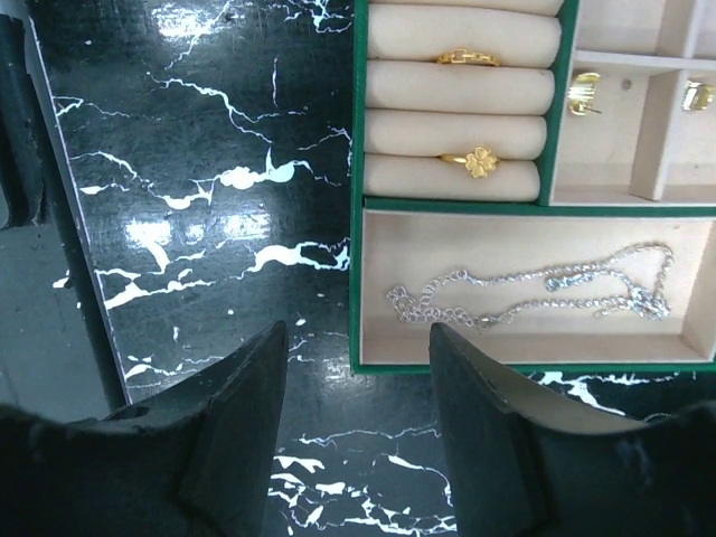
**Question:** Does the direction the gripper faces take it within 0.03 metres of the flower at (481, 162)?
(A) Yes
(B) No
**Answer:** (B) No

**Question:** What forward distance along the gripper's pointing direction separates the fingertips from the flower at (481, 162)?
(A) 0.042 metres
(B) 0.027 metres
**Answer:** (A) 0.042 metres

